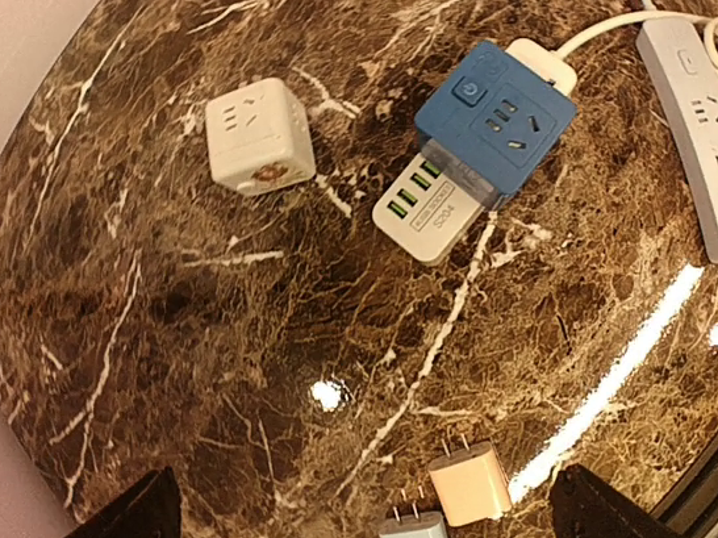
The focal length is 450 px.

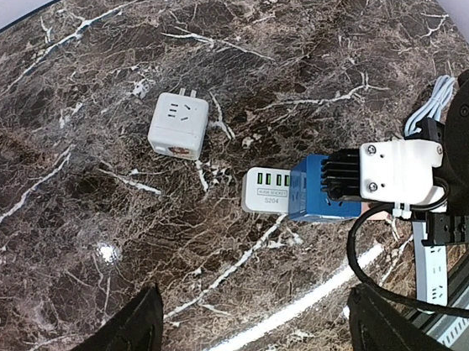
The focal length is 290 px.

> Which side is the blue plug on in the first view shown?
right
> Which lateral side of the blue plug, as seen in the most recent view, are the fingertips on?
left
